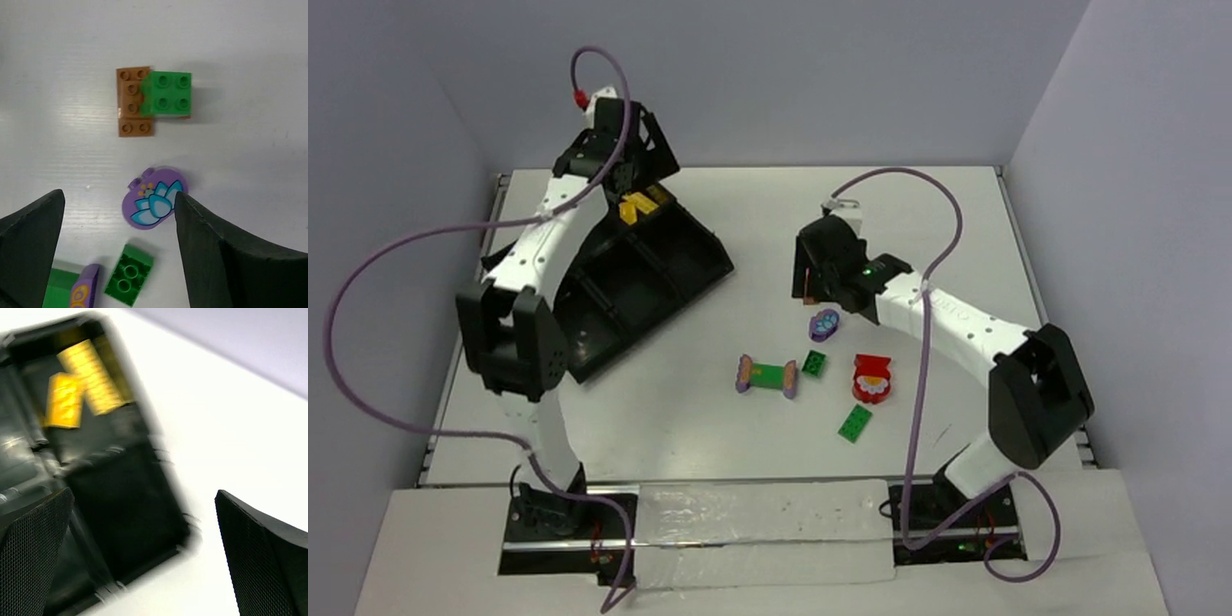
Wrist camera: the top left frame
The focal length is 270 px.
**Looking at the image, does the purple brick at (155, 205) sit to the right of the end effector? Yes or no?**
Yes.

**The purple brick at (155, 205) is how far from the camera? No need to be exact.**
I'd say 0.24m.

